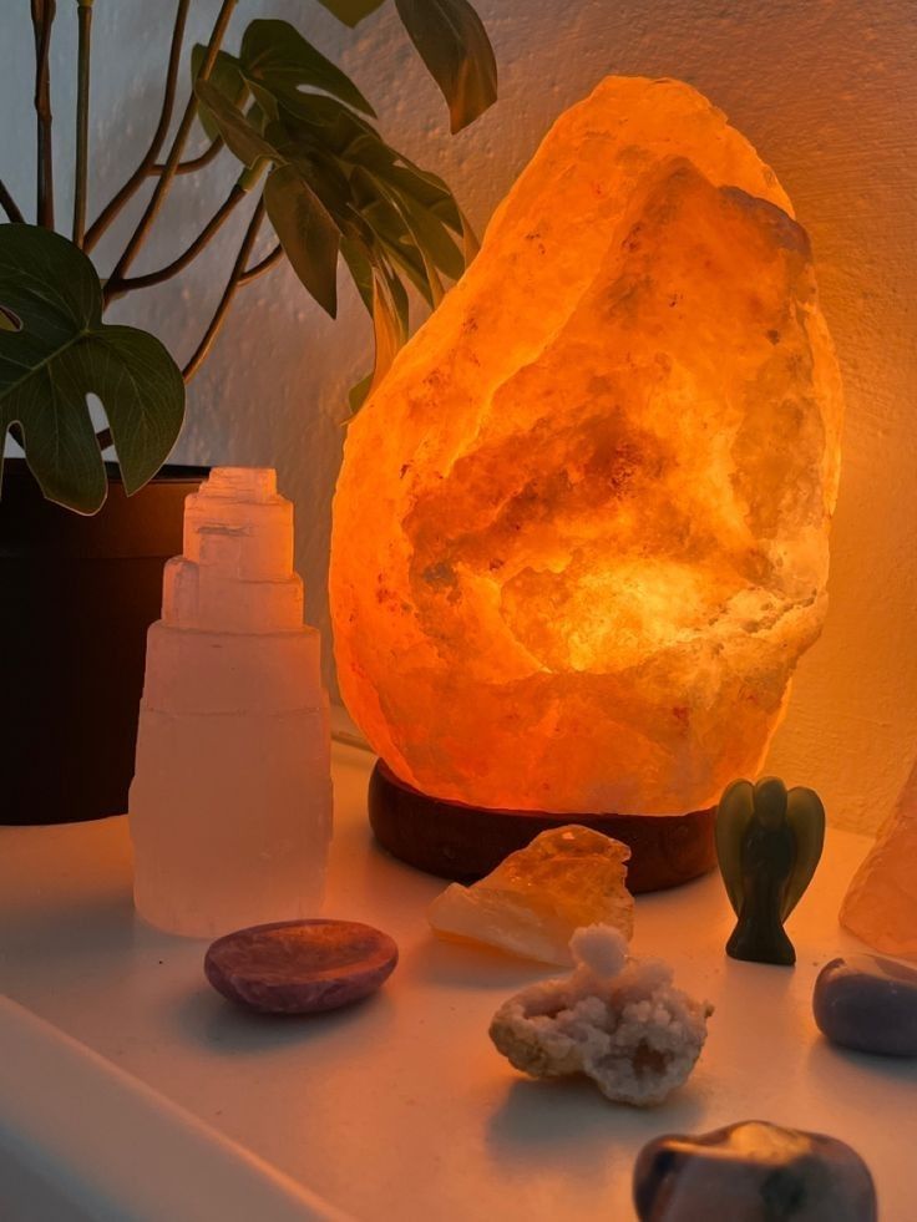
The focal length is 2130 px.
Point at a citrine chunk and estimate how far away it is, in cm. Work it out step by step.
Position in the image: (543, 896)
Edge pixels: (434, 928), (626, 871)
Size in the image = √((626 − 434)² + (928 − 871)²) = 200 px
Actual size ≈ 5.4 cm
Distance = focal length × actual size / size in the image = 2130 × 5.4 / 200 = 57.5 cm
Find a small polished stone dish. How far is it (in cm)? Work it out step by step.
Position in the image: (299, 966)
Edge pixels: (204, 970), (396, 958)
Size in the image = √((396 − 204)² + (970 − 958)²) = 192 px
Actual size ≈ 4.8 cm
Distance = focal length × actual size / size in the image = 2130 × 4.8 / 192 = 53.2 cm
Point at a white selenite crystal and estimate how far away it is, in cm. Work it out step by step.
Position in the image: (231, 725)
Edge pixels: (227, 931), (238, 467)
Size in the image = √((238 − 227)² + (931 − 467)²) = 464 px
Actual size ≈ 12.7 cm
Distance = focal length × actual size / size in the image = 2130 × 12.7 / 464 = 58.3 cm
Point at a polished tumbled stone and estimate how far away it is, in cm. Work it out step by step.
Position in the image: (751, 1177)
Edge pixels: (634, 1175), (871, 1180)
Size in the image = √((871 − 634)² + (1180 − 1175)²) = 237 px
Actual size ≈ 4.8 cm
Distance = focal length × actual size / size in the image = 2130 × 4.8 / 237 = 43.1 cm
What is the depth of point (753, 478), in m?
0.597
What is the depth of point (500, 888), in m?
0.577
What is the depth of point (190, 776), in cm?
57.9
